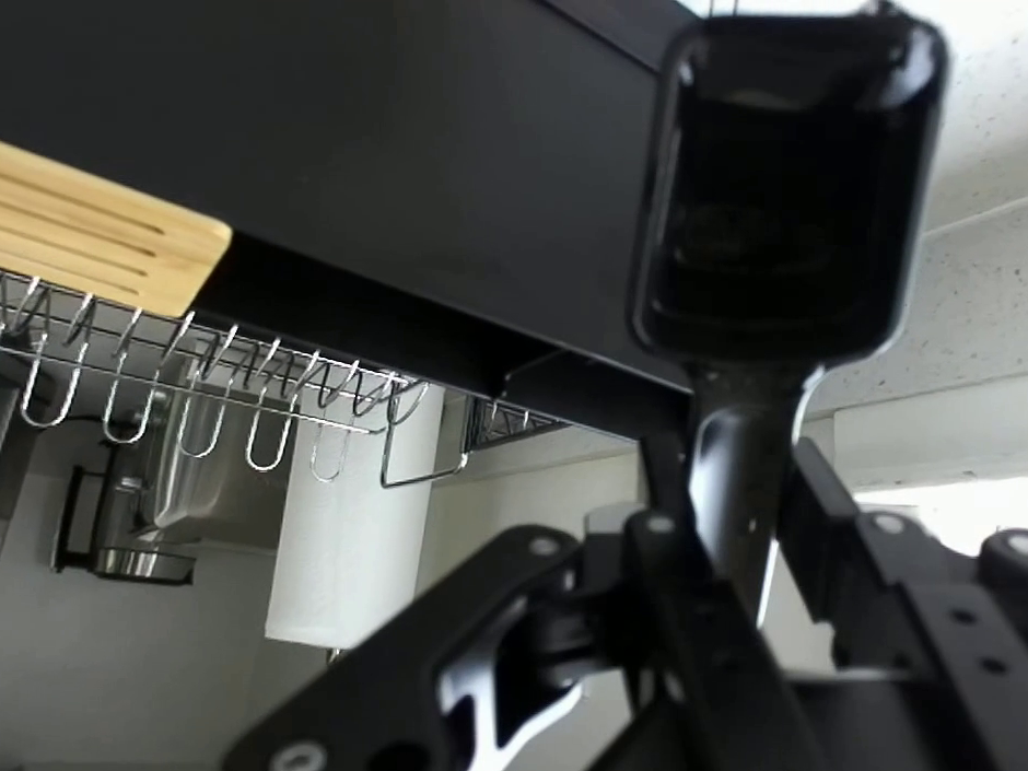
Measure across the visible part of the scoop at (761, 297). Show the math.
Actual size ≈ 4.5 cm
Edge pixels: (634, 277), (901, 320)
Apparent size = √((901 - 634)² + (320 - 277)²) = 270 px
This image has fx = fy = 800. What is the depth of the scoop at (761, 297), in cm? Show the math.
Depth = focal length · actual size / apparent size = 800 · 4.5 / 270 = 13.3 cm
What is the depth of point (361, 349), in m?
0.241
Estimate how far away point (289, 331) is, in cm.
23.0
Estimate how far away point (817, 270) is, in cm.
13.4
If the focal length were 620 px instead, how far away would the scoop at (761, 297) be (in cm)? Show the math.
Depth = focal length · actual size / apparent size = 620 · 4.5 / 270 = 10.3 cm
